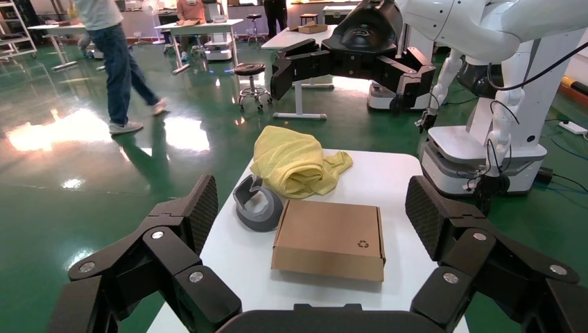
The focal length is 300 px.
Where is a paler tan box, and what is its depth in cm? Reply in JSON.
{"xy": [330, 235], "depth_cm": 68.1}
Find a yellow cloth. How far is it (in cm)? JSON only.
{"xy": [295, 162], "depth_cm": 94.0}
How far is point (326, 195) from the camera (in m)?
0.913
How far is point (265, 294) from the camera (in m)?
0.593
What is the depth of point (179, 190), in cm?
233.0
